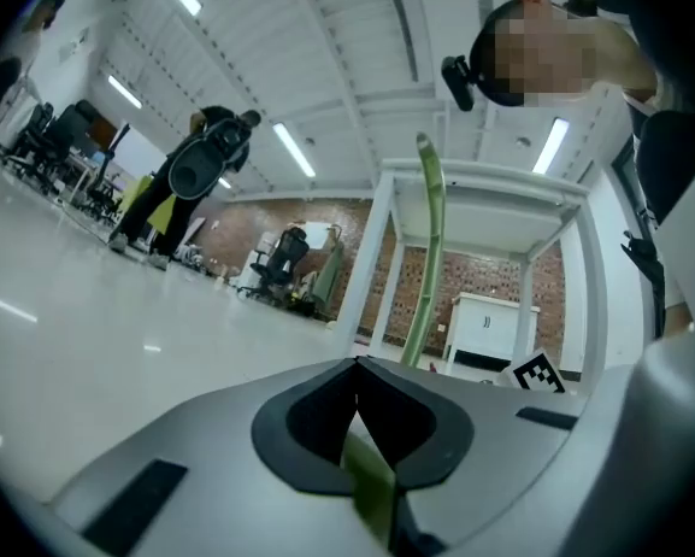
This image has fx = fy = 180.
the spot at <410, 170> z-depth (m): 0.58
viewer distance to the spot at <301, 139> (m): 2.87
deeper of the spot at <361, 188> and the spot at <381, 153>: spot at <361, 188>
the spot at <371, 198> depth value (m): 3.36
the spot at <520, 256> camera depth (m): 0.75
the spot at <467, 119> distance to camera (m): 1.64
